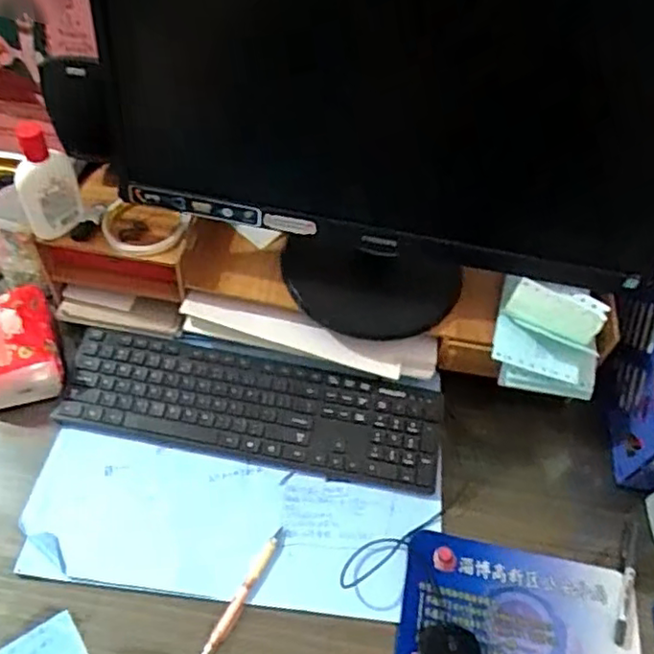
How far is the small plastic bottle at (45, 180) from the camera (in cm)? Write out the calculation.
Edge pixels: (30, 120), (59, 238)
Actual size ≈ 12.4 cm
Apparent size = √((59 - 30)² + (238 - 120)²) = 122 px
Focal length ≈ 640 px
Distance from the camera = focal length × actual size / apparent size = 640 × 12.4 / 122 = 65.0 cm
